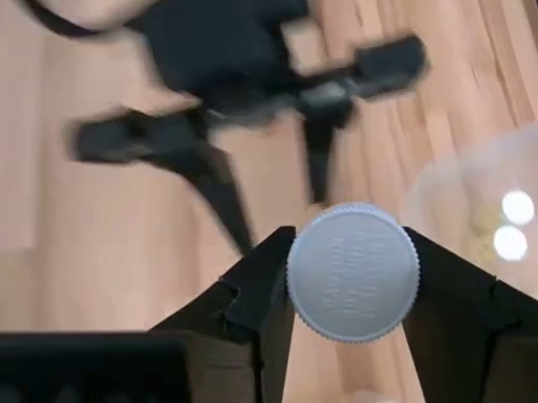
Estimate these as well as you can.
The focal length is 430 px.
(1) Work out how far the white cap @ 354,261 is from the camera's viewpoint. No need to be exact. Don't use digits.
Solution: eight centimetres
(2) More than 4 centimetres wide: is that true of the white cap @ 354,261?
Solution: no
